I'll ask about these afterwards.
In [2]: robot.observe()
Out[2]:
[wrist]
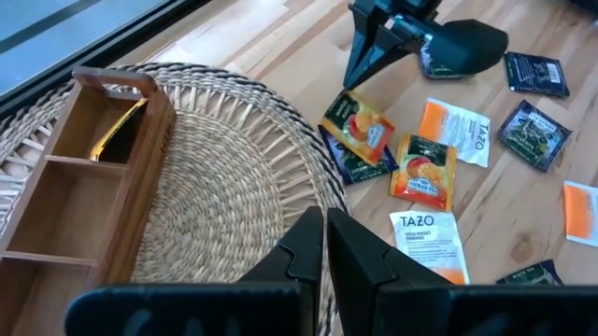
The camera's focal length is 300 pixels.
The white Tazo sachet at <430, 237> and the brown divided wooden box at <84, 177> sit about 33.0 cm from each other.
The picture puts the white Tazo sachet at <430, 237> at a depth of 29.4 cm.
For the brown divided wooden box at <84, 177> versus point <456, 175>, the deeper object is point <456, 175>.
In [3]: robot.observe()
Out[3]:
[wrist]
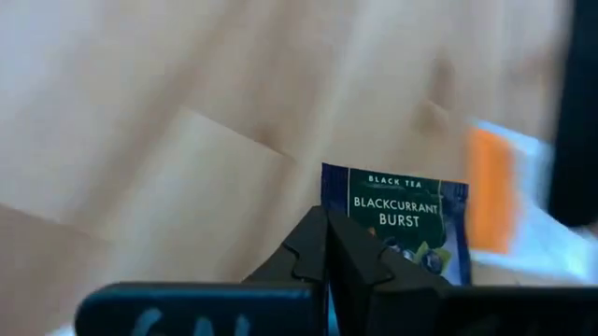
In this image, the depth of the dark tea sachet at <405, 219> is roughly 11.9 cm.
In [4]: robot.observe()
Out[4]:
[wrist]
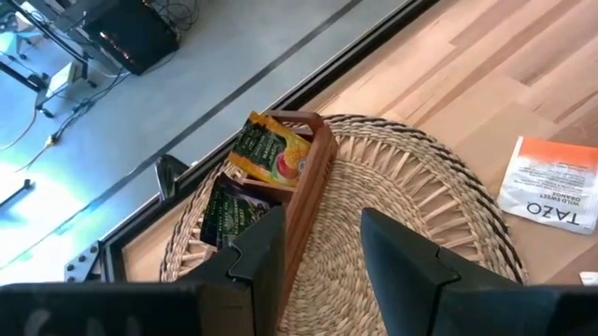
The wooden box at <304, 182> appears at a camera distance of 29.7 cm.
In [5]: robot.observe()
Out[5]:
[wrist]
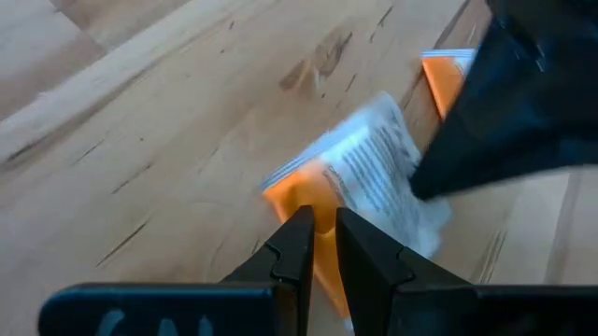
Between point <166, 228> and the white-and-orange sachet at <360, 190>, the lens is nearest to point <166, 228>.
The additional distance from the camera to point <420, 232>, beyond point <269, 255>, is 5.9 cm.
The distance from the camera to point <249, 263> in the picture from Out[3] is 9.6 cm.
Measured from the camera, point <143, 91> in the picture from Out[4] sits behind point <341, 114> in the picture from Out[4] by 195.9 cm.
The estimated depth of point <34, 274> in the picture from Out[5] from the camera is 7.5 cm.
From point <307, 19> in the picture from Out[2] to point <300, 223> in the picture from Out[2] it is 37.9 cm.
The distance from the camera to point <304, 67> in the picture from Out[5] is 12.1 cm.
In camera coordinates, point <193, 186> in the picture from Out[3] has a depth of 9.6 cm.
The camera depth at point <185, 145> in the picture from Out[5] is 9.6 cm.
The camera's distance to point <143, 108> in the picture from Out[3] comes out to 9.7 cm.
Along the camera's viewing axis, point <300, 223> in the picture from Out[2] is 9.0 cm out.
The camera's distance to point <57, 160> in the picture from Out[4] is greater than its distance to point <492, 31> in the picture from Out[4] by 196.9 cm.
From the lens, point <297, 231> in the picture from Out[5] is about 8.3 cm away.
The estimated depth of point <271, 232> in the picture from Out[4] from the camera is 8.2 cm.
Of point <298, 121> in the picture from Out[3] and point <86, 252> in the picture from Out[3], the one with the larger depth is point <298, 121> in the picture from Out[3].
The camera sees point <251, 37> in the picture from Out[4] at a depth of 212.1 cm.
